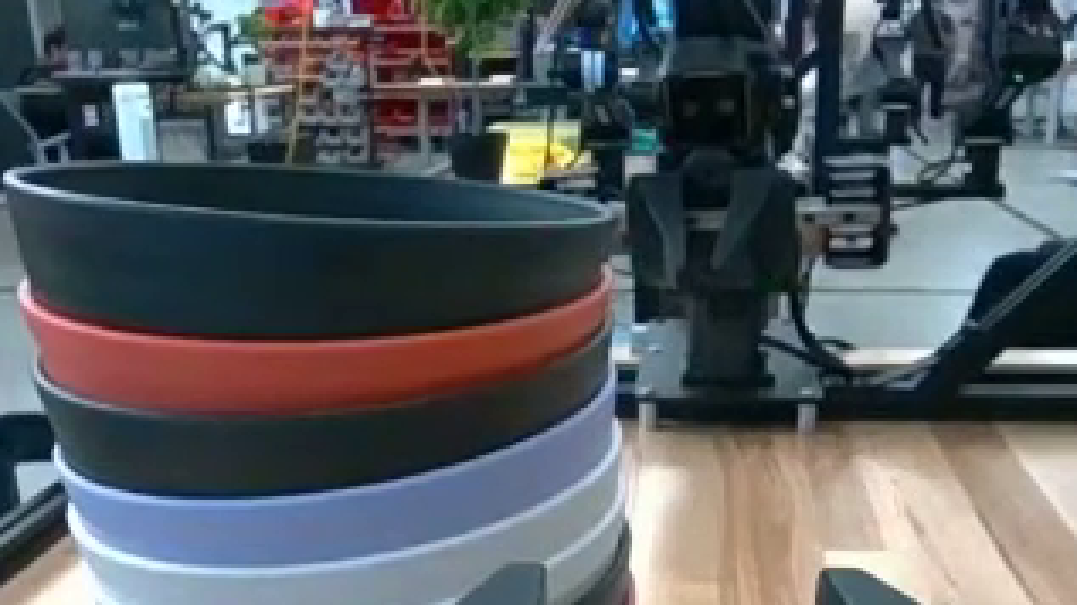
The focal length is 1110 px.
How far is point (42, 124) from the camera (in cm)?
527.7
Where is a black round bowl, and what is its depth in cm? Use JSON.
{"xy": [188, 249], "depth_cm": 21.8}
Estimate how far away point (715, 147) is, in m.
0.661
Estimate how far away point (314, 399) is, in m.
0.231
